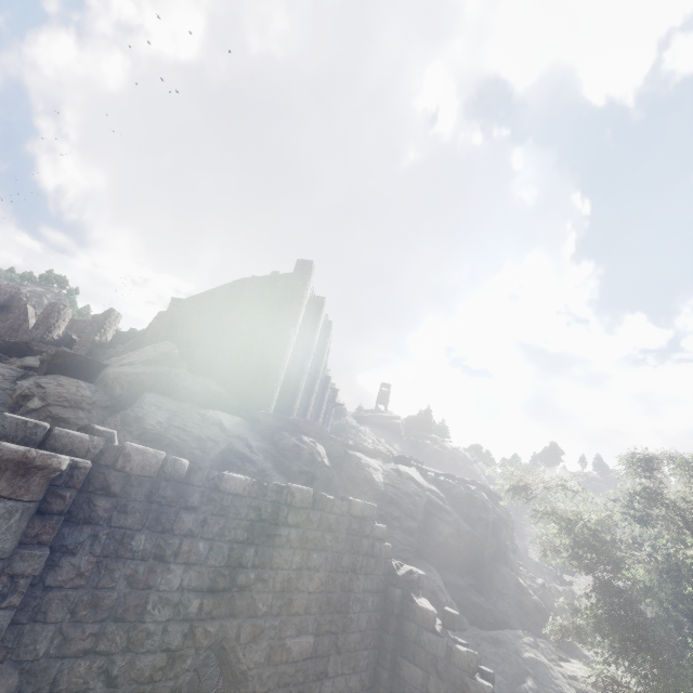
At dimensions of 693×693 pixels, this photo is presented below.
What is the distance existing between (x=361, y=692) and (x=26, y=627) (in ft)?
25.3

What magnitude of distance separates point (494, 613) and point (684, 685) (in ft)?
44.4

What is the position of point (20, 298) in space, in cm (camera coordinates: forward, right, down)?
(2895, -2728, -403)

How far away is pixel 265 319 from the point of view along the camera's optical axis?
25438 mm

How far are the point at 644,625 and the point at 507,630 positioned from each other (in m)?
8.99

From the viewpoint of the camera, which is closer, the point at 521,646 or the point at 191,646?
the point at 191,646

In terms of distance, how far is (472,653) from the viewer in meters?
8.01

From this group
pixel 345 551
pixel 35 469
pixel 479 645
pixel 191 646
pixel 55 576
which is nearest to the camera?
pixel 35 469

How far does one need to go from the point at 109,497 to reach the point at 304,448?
39.4 ft

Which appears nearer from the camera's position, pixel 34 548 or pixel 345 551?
pixel 34 548

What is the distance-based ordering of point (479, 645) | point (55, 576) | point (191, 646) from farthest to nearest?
1. point (479, 645)
2. point (191, 646)
3. point (55, 576)

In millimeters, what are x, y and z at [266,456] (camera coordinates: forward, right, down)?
(16688, -3833, 5293)

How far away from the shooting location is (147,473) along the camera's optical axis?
5.79m

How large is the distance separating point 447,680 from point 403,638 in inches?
54.7

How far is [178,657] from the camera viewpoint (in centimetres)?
587

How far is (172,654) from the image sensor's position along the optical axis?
19.1 feet

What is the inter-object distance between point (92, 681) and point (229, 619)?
6.90 ft

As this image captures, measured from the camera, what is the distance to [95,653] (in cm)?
514

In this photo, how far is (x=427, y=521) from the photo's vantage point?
18.2m

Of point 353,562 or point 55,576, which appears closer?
point 55,576

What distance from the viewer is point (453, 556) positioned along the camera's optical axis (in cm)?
1853

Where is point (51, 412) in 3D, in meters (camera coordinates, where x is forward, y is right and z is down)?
(14.02, -11.94, 2.65)

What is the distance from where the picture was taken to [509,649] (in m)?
15.4
